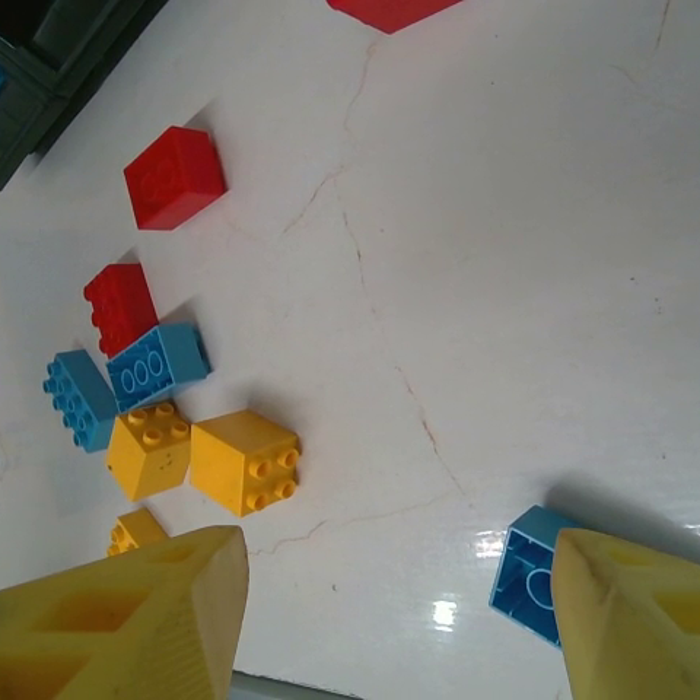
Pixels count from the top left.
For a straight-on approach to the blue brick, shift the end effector 4.1 cm right and 7.2 cm down.
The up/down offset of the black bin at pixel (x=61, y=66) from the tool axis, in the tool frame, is 7.2 cm up.
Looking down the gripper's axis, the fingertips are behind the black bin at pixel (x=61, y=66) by 25.0 cm.
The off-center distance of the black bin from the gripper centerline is 17.1 cm left.
